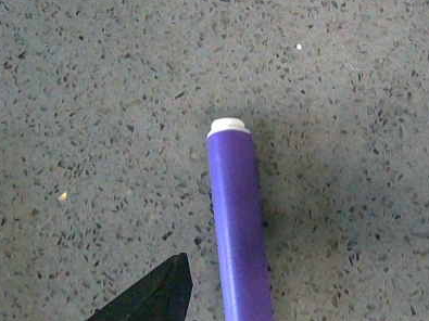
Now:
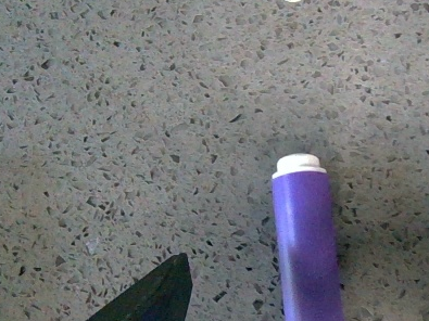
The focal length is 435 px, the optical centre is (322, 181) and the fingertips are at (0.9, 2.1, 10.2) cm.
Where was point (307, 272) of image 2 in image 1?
[234, 211]
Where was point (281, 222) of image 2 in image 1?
[214, 172]
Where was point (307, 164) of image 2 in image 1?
[234, 124]
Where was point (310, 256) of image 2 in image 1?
[237, 200]
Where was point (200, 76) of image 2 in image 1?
[150, 62]
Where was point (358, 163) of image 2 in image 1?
[279, 127]
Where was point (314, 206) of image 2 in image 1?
[240, 158]
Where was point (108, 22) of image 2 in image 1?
[74, 20]
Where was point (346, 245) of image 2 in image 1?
[269, 192]
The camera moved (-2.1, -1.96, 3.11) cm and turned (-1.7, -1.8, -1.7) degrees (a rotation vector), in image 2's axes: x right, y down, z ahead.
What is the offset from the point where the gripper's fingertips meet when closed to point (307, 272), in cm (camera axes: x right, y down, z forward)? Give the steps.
Match in image 1: (234, 211)
Lens distortion: small
Without the rotation = (234, 211) rotated by (1.7, 1.8, 1.7) degrees = (248, 196)
Shift in y = 196 − 272 = -76 px
Pixels from centre = 196 − 181 = 15 px
Depth = (focal length × move down − pixels from centre × move ahead) ÷ shift = (435 × (-1.96) − 15 × 3.11) ÷ (-76) = (-852.6 − 46.65) ÷ (-76) = -899.25 ÷ (-76) = 11.8 cm
Right of the camera = (x − centre x) × depth ÷ focal length = (307 − 322) × 11.8 ÷ 435 = -0.4 cm
Down from the camera = (y − centre y) × depth ÷ focal length = (272 − 181) × 11.8 ÷ 435 = 2.5 cm
From the fingertips = (right, down, depth) − fingertips = (-0.4, 2.5, 11.8) − (0.9, 2.1, 10.2) = (-1.3, 0.4, 1.6) cm
Between the fingers? maybe
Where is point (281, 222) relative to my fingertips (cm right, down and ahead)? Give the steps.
Match in image 1: (214, 172)
Lens distortion: small
Without the rotation = (214, 172) rotated by (1.7, 1.8, 1.7) degrees = (229, 156)
Shift in y = 156 − 222 = -66 px
Pixels from centre = 156 − 181 = -25 px
Depth = (focal length × move down − pixels from centre × move ahead) ÷ shift = (435 × (-1.96) − (-25) × 3.11) ÷ (-66) = (-852.6 − (-77.75)) ÷ (-66) = -774.85 ÷ (-66) = 11.7 cm
Right of the camera = (x − centre x) × depth ÷ focal length = (281 − 322) × 11.7 ÷ 435 = -1.1 cm
Down from the camera = (y − centre y) × depth ÷ focal length = (222 − 181) × 11.7 ÷ 435 = 1.1 cm
From the fingertips = (right, down, depth) − fingertips = (-1.1, 1.1, 11.7) − (0.9, 2.1, 10.2) = (-2.0, -1.0, 1.5) cm
Between the fingers? no
